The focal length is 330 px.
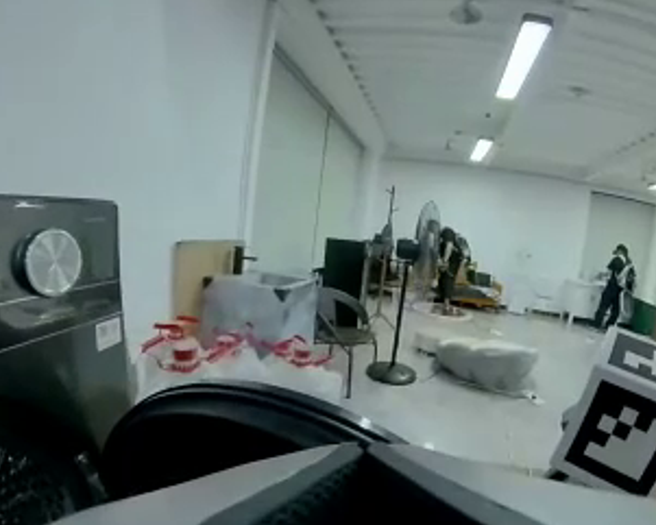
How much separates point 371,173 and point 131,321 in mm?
4436

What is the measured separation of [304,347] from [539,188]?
535.3 centimetres

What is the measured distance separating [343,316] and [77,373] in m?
2.515

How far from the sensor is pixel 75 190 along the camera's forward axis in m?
1.063

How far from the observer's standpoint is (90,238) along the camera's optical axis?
329 millimetres

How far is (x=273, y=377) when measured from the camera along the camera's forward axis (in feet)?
3.463

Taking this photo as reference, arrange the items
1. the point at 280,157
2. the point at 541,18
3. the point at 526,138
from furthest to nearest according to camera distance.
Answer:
the point at 526,138 → the point at 280,157 → the point at 541,18

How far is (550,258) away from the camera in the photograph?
4.699m

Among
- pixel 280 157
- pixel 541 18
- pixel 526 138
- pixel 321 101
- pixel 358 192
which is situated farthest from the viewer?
pixel 358 192

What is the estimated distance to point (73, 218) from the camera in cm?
30.6

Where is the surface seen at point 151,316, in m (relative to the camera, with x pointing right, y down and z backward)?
(-0.855, 0.255, -1.485)

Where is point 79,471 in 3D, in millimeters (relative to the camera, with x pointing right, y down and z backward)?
(-305, 246, -304)

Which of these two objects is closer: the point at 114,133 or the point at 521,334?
the point at 114,133

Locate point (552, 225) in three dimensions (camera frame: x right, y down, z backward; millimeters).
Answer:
(3678, -653, -4697)

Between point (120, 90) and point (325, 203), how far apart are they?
9.379ft

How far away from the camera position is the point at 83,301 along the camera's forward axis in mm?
321

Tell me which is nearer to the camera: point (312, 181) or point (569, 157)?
point (312, 181)

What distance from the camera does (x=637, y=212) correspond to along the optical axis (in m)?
4.301

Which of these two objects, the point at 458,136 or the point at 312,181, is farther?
the point at 458,136

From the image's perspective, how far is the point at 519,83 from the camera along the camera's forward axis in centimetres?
222.7

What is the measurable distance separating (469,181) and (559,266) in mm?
2065

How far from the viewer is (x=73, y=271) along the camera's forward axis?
0.290 m

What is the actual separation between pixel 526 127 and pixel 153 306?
452.6cm
